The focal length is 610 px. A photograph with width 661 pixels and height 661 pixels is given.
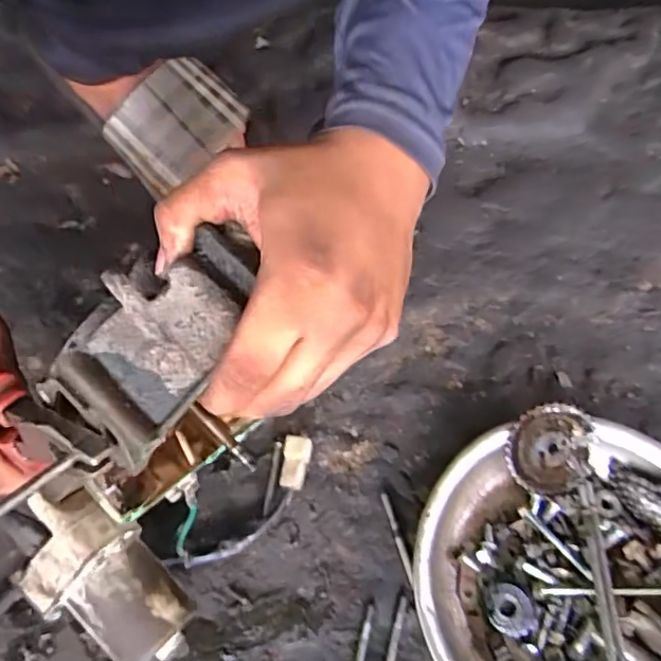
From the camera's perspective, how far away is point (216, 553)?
0.393m

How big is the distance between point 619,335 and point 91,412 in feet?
1.329

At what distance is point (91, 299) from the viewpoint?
478 mm

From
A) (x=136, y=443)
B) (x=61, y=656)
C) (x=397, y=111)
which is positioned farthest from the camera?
(x=61, y=656)

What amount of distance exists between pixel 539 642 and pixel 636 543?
91 millimetres

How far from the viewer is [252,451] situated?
0.439m

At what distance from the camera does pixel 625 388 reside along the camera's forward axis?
1.526ft

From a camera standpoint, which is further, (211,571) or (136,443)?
(211,571)

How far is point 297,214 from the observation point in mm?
238

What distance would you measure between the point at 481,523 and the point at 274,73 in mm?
420

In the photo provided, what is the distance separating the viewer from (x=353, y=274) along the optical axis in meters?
0.235

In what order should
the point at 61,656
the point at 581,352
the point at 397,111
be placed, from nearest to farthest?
the point at 397,111 → the point at 61,656 → the point at 581,352

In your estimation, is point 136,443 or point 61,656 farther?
point 61,656

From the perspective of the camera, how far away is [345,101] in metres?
0.276

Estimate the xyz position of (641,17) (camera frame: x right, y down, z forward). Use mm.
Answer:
(306, -308, 595)

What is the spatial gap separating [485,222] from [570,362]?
13.9 centimetres

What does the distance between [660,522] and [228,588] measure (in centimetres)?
29.0

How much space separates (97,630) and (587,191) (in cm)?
49.0

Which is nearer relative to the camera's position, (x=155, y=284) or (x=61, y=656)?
(x=155, y=284)

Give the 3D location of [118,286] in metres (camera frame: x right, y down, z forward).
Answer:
(-0.089, -0.018, 0.253)

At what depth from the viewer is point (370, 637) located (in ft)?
1.264

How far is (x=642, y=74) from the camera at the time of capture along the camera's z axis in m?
0.582

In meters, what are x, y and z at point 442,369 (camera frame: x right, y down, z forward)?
(0.087, 0.030, 0.473)
